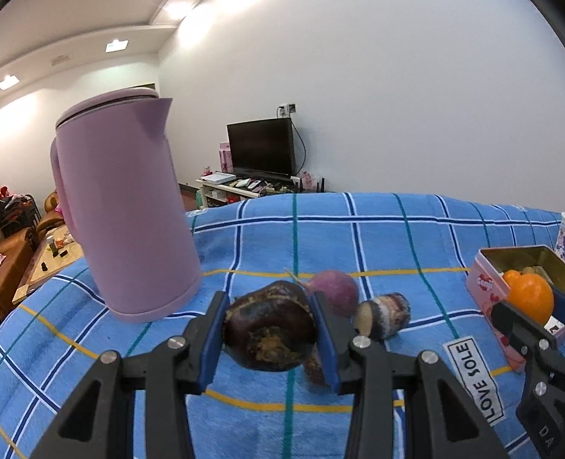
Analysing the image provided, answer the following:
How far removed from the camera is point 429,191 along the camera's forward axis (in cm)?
115.9

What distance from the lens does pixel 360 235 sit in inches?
11.54

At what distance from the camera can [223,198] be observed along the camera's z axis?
2.144 metres

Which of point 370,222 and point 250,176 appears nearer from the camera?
point 370,222

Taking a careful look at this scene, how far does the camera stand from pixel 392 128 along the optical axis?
46.75 inches

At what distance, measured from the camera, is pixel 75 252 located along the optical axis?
1.026m

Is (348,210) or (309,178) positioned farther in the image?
(309,178)

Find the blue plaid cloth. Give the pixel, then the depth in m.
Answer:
(391, 241), 0.284 m

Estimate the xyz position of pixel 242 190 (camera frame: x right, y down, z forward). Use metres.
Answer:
(-0.317, -0.312, 1.831)

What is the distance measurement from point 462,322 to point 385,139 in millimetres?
1327

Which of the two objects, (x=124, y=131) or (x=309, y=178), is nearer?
(x=124, y=131)

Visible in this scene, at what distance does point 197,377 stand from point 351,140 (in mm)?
1571

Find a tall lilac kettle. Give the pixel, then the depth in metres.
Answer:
(122, 222), 0.174 metres

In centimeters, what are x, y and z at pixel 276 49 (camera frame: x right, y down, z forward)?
(-2.1, -145.9, 149.2)

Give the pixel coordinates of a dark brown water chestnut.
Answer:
(270, 327)

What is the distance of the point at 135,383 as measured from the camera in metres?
0.057

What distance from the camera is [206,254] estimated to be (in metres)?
0.317

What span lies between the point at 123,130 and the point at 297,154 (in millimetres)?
1717

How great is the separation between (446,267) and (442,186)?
3.677 ft

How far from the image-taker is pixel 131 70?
9.283 feet
